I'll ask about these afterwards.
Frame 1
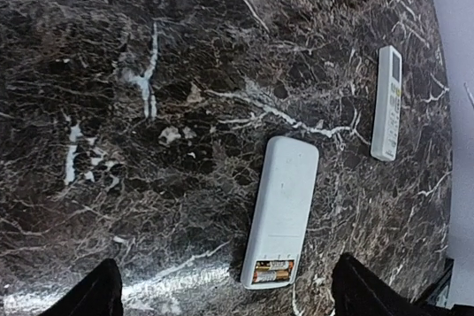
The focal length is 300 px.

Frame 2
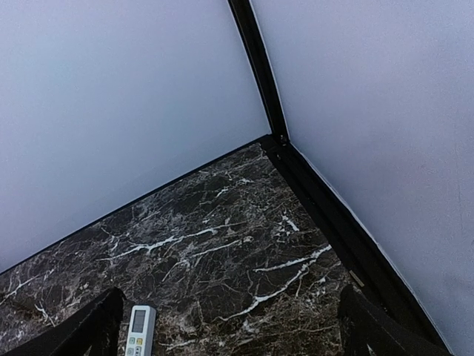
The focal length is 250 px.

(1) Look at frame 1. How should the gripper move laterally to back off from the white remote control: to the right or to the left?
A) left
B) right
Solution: A)
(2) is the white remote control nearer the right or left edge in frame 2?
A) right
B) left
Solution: B)
